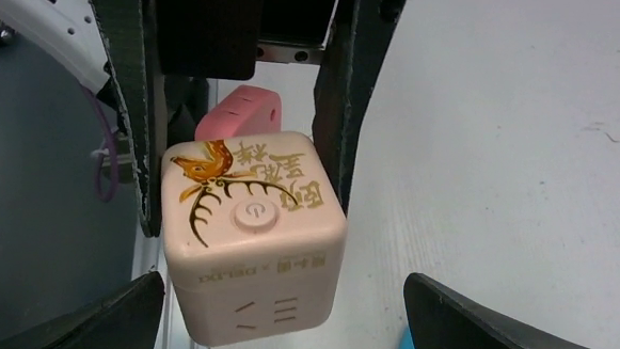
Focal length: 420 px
**With view-space z negative in front of the camera, would the pink socket block at (251, 111) or the white adapter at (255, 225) have a z of greater magnitude? Answer the pink socket block at (251, 111) or the white adapter.**
the pink socket block

**To drag a selection box from the center of the white adapter to the center of the pink socket block at (251, 111) in top-origin pixel coordinates, would the y displacement be negative or positive?**
negative

**If the camera faces along -z, as in OpenGL, which would have the smaller z coordinate, the pink socket block at (251, 111) or the white adapter?**
the pink socket block

